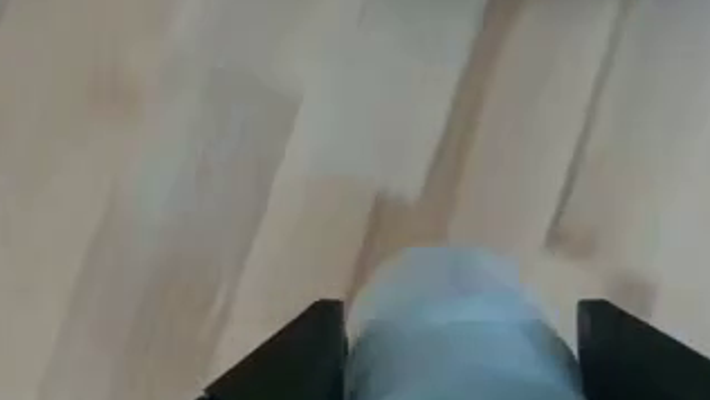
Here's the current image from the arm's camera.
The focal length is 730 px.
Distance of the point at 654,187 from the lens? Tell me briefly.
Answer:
Approximately 9.3 inches.
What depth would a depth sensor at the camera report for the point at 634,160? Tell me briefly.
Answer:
9.3 inches.
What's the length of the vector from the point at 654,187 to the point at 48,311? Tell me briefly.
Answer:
Looks like 7.6 inches.
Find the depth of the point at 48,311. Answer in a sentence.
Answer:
Its depth is about 8.4 inches.
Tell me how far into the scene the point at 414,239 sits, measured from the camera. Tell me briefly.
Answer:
Roughly 8.9 inches.
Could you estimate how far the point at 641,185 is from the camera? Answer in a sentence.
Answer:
The camera is 9.3 inches from the point at 641,185.
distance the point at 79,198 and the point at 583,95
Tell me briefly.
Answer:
Estimated: 6.2 inches.
